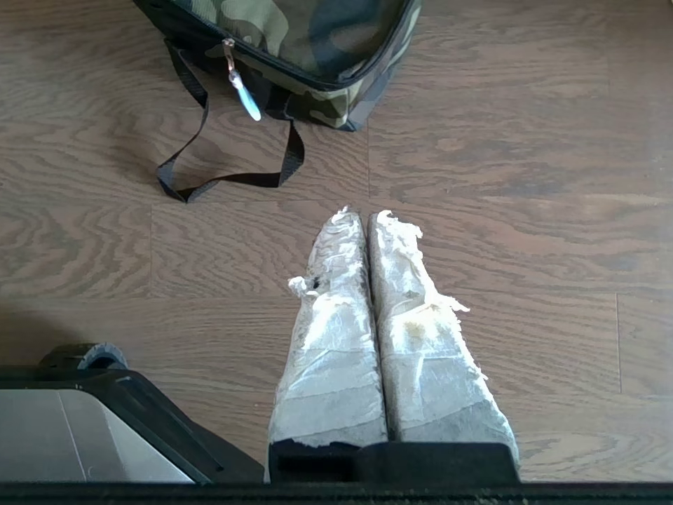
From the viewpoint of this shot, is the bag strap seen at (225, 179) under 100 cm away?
Yes
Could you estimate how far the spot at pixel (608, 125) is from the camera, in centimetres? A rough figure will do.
Roughly 60 cm.
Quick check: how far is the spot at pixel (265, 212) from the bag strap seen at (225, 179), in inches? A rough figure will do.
Approximately 3 in.
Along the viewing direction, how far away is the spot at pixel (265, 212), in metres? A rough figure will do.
Roughly 0.61 m from the viewpoint.
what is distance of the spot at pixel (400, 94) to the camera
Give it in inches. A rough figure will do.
It's 24 in away.
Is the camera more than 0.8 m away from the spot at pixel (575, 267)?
No
